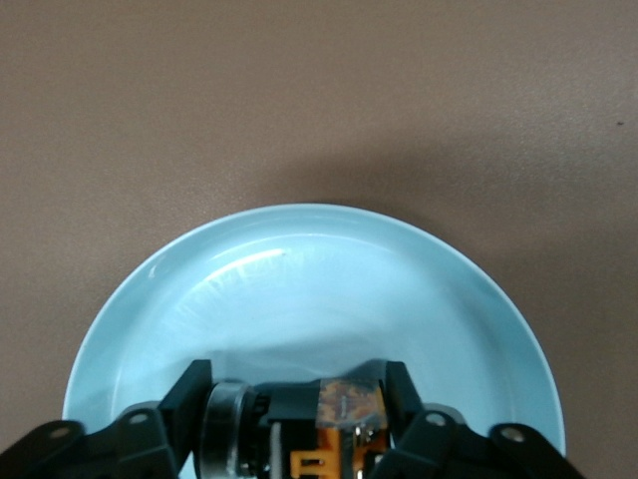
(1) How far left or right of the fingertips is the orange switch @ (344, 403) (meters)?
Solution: 0.018 to the right
